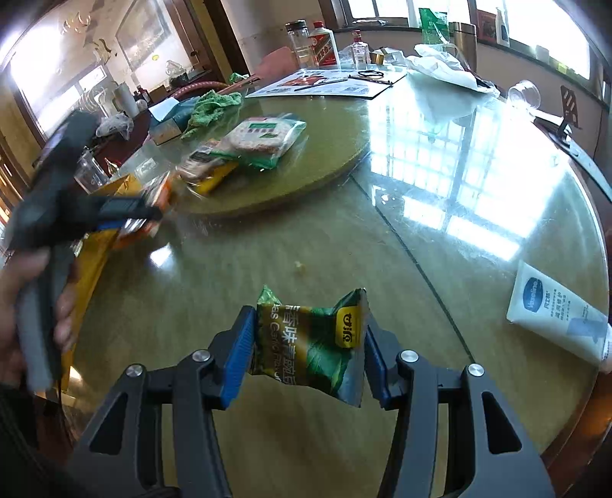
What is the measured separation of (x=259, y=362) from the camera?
0.11 m

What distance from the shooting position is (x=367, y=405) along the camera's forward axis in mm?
117

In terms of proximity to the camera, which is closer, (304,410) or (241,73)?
(304,410)

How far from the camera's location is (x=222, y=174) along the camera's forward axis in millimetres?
241

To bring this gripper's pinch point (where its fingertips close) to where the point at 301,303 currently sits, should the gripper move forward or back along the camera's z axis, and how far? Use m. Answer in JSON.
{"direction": "forward", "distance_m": 0.039}

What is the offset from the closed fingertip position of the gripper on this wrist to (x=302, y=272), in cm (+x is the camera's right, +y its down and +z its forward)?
(-0.2, -2.1, 5.3)

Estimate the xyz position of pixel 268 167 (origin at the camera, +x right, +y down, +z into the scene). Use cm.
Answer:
(-3.5, -8.6, 22.6)

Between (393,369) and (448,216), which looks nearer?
(393,369)

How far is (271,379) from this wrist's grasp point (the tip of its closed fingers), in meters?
0.06

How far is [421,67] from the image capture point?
0.30 meters

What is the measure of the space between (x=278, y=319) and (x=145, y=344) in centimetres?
16.8

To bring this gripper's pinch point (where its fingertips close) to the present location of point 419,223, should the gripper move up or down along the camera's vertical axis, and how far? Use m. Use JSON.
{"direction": "up", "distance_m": 0.061}

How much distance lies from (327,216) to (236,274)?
3.72 inches

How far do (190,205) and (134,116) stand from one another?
1348 millimetres

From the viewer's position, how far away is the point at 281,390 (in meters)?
0.14

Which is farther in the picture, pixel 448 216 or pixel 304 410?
pixel 448 216

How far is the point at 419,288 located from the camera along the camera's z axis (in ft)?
0.49

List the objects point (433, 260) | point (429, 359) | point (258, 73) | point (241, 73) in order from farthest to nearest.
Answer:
point (241, 73)
point (258, 73)
point (433, 260)
point (429, 359)

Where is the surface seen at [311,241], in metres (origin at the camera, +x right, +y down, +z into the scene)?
(0.007, -0.010, 0.197)

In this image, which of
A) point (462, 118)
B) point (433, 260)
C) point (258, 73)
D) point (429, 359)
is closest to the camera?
point (429, 359)

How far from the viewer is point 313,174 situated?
0.724 feet

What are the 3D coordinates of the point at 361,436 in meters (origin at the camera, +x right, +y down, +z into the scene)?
(0.035, 0.110, 0.106)

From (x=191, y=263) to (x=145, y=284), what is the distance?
69mm

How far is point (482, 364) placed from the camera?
0.11 m

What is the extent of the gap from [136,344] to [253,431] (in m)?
0.15

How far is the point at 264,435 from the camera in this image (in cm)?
11.9

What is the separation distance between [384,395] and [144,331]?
22.3cm
